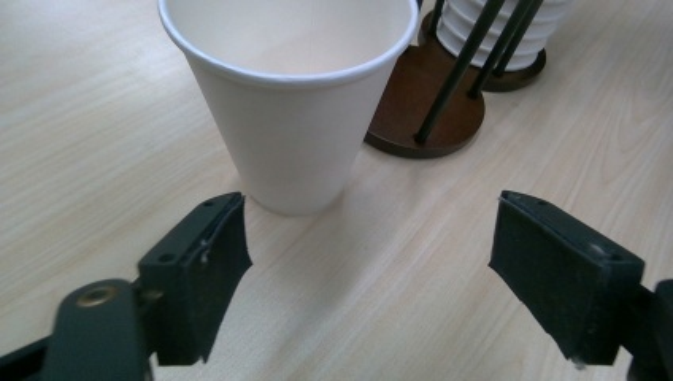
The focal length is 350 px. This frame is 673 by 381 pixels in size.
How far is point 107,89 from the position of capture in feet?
0.741

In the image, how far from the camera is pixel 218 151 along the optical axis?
0.698 feet

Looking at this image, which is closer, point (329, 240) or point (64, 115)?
point (329, 240)

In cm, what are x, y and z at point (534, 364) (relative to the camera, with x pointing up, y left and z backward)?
(-8.5, -9.7, -16.8)

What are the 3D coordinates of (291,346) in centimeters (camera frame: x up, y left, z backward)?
(-7.3, 2.1, -16.1)

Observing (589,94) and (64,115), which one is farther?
(589,94)

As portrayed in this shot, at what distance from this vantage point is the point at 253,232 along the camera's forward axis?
0.618 feet

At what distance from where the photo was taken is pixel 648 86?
29.8 centimetres

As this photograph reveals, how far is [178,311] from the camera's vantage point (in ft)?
0.229

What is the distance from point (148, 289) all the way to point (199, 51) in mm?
69

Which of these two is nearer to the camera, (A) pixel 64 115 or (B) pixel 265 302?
(B) pixel 265 302

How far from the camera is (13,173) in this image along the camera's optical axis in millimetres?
190

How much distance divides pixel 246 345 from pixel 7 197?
152mm

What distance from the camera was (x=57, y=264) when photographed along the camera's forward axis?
169 mm

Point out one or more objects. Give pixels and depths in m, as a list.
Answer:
- cup (289, 102): 0.107 m

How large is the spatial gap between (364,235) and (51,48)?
0.825 feet

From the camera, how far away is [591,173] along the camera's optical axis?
0.237m

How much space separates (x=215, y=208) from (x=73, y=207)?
14.3cm
